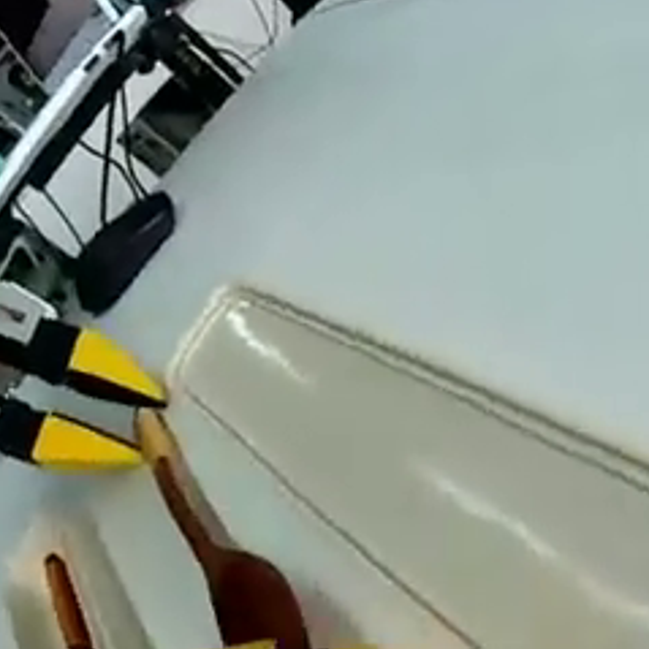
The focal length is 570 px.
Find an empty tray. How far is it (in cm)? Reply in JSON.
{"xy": [530, 525], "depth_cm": 11.5}
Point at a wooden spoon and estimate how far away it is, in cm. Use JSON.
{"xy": [259, 612], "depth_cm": 13.7}
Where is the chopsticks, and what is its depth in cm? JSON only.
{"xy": [74, 647], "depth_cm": 19.4}
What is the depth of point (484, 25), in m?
0.24
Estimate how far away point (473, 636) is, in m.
0.11
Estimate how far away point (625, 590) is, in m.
0.09
